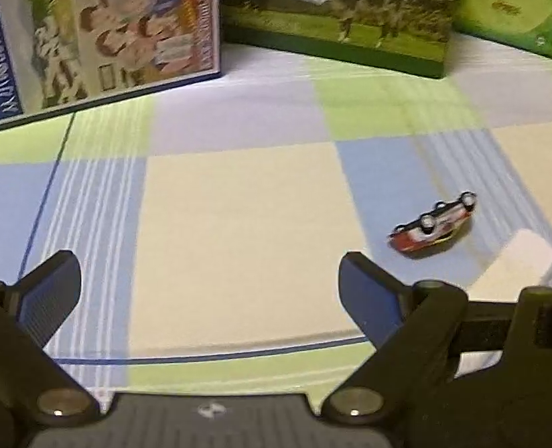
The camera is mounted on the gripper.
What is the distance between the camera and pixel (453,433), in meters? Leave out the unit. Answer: 0.059
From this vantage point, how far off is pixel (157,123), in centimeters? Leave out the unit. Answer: 39.6
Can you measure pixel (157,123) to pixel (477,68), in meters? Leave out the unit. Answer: 0.337
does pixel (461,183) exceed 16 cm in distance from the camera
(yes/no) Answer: yes
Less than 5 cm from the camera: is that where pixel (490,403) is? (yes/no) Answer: no
